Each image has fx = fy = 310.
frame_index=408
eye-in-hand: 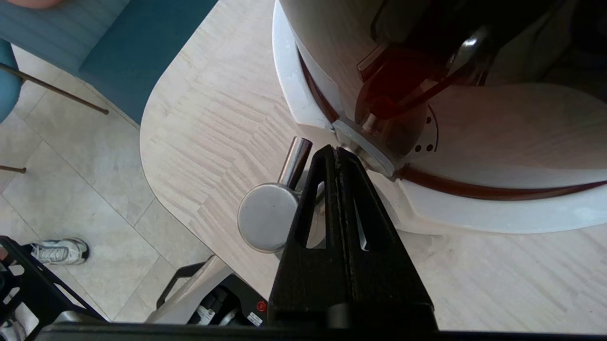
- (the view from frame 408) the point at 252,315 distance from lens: 0.9 meters.
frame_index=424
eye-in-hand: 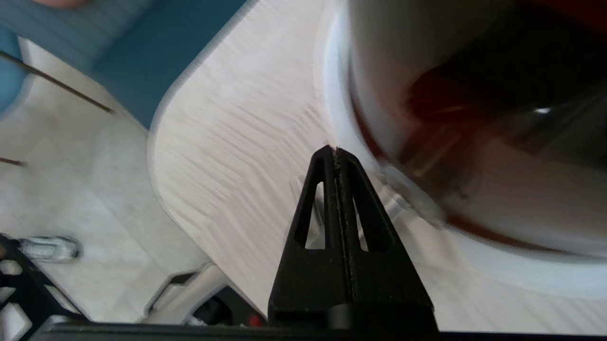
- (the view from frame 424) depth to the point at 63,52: 0.9 meters.
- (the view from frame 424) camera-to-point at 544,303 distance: 0.3 meters.
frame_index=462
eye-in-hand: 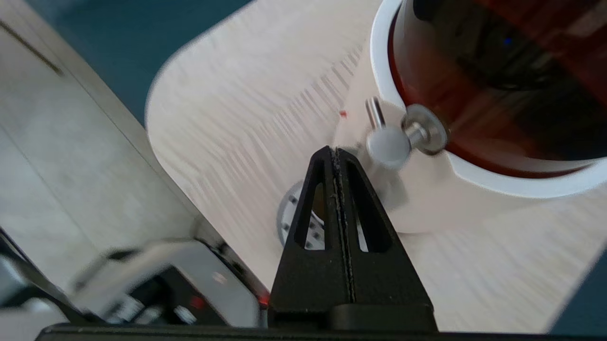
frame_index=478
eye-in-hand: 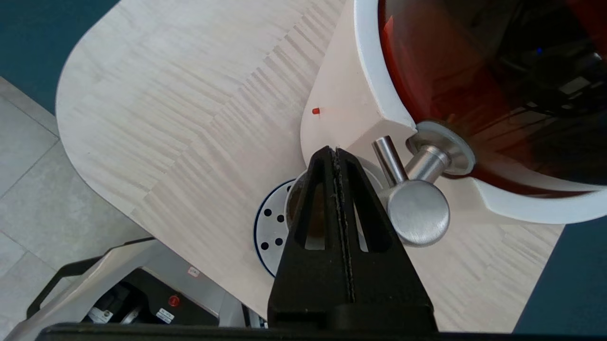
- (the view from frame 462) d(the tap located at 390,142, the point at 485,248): 0.3 meters.
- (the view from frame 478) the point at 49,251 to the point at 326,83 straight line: 1.2 meters.
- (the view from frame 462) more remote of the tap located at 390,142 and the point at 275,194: The point at 275,194.
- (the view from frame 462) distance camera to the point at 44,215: 1.2 meters.
